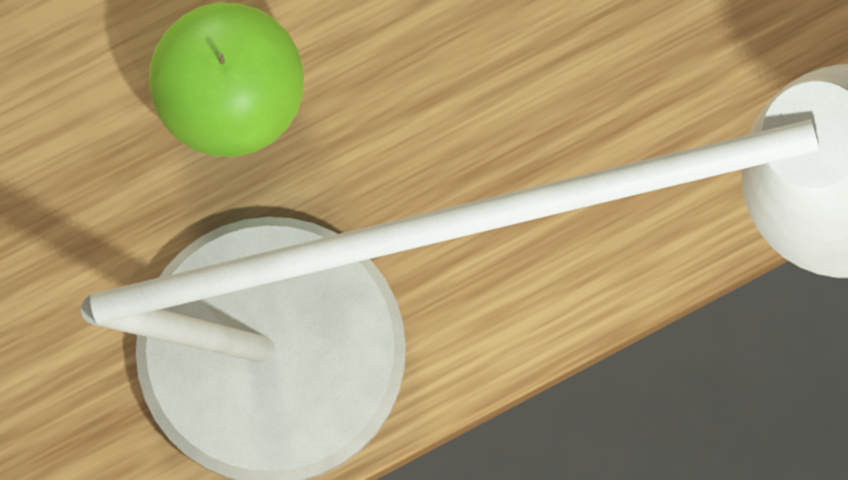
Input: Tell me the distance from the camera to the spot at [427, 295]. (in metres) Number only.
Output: 1.26
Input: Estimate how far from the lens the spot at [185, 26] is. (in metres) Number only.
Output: 1.22
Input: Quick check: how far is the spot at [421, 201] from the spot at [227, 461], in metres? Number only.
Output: 0.15
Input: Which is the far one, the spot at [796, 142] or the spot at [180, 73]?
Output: spot at [180, 73]
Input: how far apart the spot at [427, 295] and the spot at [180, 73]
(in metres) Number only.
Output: 0.15
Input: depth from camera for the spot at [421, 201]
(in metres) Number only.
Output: 1.27
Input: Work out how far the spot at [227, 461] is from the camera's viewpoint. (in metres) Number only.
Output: 1.22
